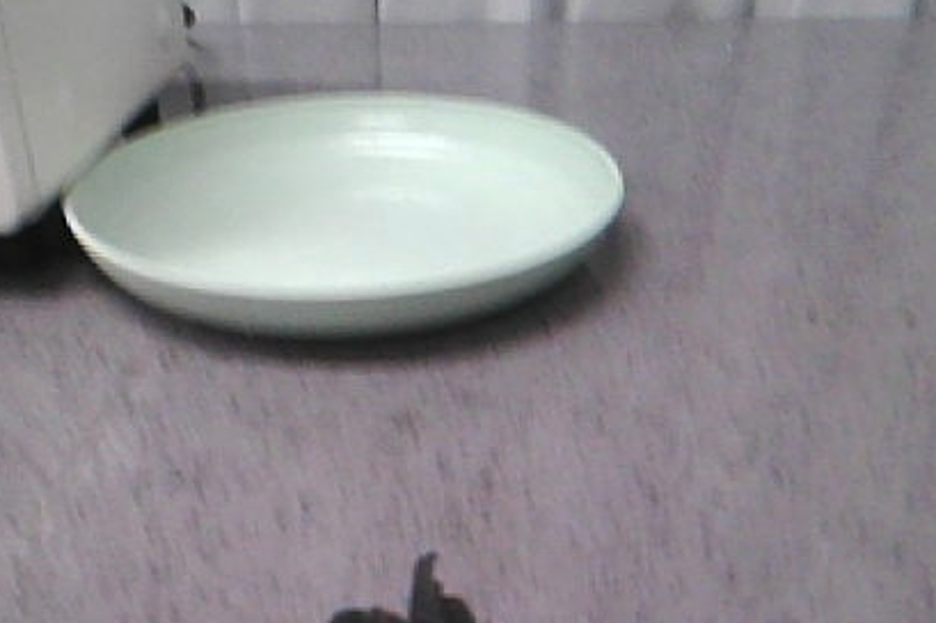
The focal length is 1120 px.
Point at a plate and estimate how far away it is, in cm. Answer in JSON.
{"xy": [326, 214], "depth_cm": 43.8}
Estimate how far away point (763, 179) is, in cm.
46.6
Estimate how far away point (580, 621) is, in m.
0.242
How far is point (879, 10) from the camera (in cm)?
69.1
